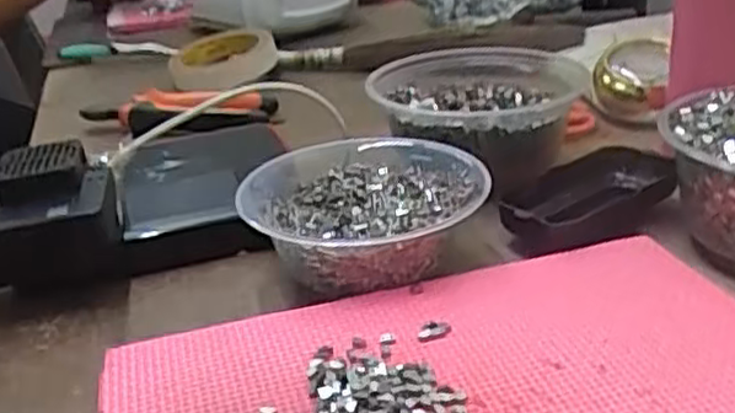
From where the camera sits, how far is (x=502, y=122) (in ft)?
1.607

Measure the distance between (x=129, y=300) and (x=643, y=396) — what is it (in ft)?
0.848

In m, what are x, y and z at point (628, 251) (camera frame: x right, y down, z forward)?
(0.130, 0.022, 0.415)

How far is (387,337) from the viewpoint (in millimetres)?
352

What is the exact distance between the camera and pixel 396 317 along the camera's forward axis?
37.0cm

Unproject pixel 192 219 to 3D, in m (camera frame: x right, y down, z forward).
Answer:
(-0.096, 0.007, 0.457)

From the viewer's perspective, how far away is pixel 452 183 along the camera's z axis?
0.414m

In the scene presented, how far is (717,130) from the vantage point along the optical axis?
1.326 feet

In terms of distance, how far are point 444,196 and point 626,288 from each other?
95 mm

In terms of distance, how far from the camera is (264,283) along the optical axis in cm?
44.5

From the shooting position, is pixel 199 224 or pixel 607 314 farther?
pixel 199 224

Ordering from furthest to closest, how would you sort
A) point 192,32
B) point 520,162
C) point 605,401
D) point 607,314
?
point 192,32, point 520,162, point 607,314, point 605,401

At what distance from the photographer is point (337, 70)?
0.812 m

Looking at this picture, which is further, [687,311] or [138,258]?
[138,258]

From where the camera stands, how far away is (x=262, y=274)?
45.0cm

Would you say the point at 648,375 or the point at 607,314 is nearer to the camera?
the point at 648,375

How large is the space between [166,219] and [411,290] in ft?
0.496

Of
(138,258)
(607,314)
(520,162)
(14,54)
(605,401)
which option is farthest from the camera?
(14,54)

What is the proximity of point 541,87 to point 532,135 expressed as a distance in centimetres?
8.4

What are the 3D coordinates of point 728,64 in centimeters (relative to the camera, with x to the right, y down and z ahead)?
(21.1, -8.3, 48.8)

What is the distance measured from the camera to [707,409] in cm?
30.2

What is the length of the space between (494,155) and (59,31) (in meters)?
0.781

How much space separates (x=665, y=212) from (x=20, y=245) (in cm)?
33.8
